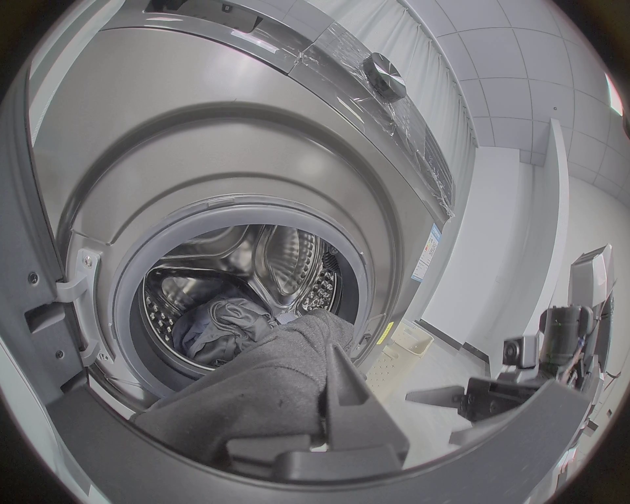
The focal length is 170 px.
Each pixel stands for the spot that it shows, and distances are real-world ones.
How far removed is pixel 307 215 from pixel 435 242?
30.8cm

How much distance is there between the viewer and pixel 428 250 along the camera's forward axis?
30.0cm

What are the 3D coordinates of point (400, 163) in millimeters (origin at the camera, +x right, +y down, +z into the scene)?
(108, -110, 184)

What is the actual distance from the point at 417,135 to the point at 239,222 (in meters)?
0.250

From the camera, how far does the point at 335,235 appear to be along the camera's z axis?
17.5 cm

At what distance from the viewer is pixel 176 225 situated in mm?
102

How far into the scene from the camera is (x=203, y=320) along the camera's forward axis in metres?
0.348

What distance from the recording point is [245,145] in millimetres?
114

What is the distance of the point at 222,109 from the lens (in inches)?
3.62

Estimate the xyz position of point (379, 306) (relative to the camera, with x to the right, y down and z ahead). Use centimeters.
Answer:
(11.3, 9.6, 27.6)

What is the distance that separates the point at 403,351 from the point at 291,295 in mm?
469

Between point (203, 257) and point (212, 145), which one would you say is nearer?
point (212, 145)

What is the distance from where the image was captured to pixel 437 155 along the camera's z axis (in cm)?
23.1

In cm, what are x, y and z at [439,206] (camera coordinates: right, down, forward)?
(23.3, -8.4, 26.7)

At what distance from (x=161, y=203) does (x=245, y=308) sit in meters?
0.292

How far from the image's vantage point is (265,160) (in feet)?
0.413

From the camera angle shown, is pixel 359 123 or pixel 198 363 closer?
pixel 359 123

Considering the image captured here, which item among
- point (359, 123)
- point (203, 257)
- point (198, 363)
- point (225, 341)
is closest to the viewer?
point (359, 123)

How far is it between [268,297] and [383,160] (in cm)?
46.0

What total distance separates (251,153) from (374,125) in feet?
0.422

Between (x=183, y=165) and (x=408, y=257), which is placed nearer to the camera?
(x=183, y=165)

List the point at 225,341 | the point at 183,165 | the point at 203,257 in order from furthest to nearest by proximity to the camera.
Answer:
the point at 203,257 > the point at 225,341 > the point at 183,165

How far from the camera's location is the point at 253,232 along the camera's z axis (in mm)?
404
